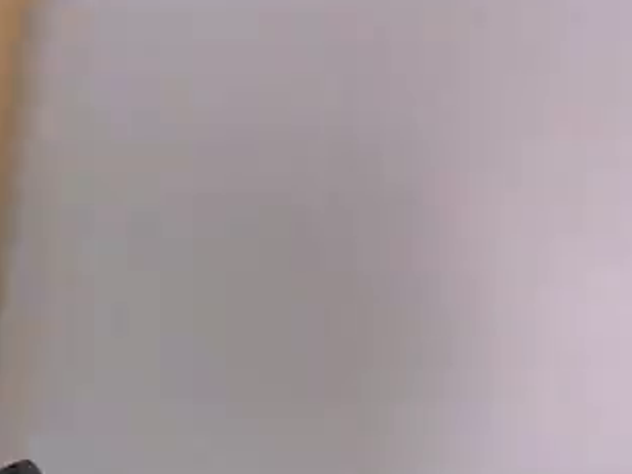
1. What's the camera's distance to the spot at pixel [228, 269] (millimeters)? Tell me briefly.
Looks like 257 mm.
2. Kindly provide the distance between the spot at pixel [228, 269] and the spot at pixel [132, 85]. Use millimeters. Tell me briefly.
approx 65 mm
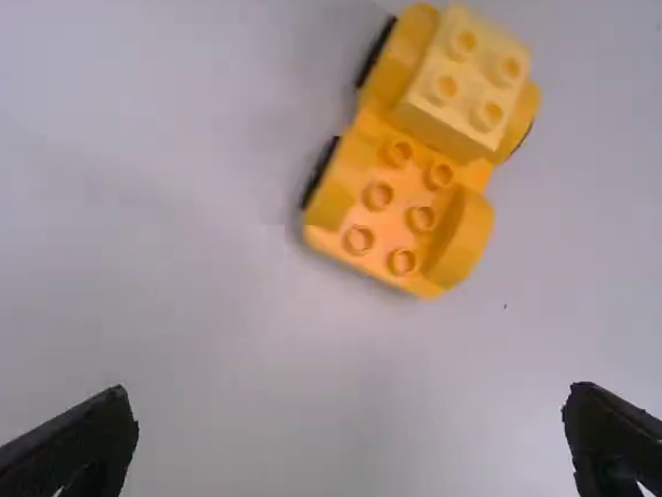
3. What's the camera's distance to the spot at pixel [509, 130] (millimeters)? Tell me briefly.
Looks like 146 mm.
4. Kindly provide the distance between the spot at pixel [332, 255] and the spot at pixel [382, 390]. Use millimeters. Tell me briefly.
approx 55 mm
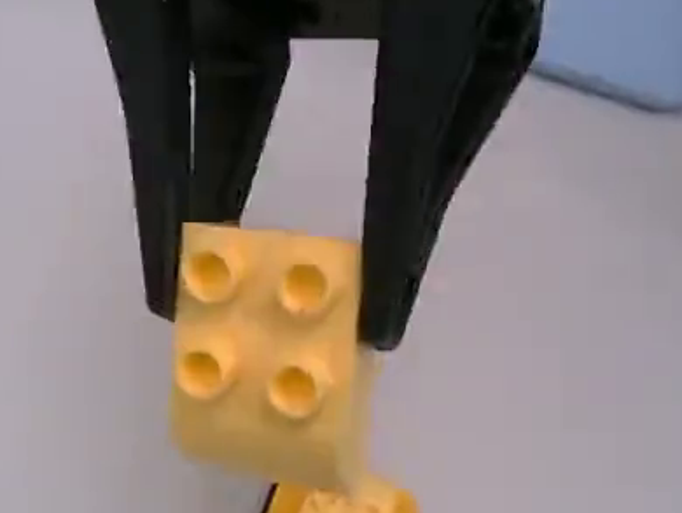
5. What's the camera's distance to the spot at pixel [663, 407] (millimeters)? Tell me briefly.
Looks like 333 mm.
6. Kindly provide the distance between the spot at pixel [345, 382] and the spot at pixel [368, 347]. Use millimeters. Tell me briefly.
approx 9 mm
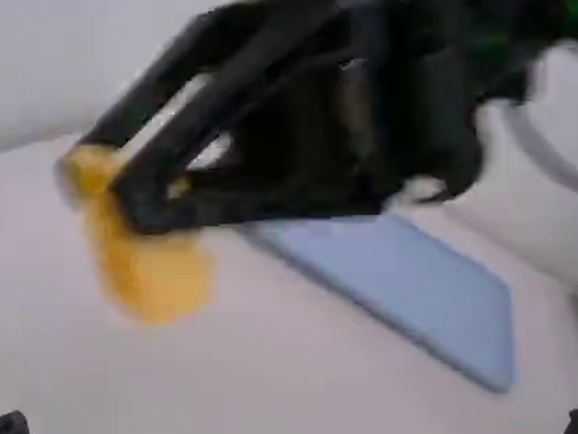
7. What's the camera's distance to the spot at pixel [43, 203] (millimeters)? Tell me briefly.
Looks like 494 mm.
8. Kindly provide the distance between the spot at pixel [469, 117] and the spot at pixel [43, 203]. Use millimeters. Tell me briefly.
approx 431 mm
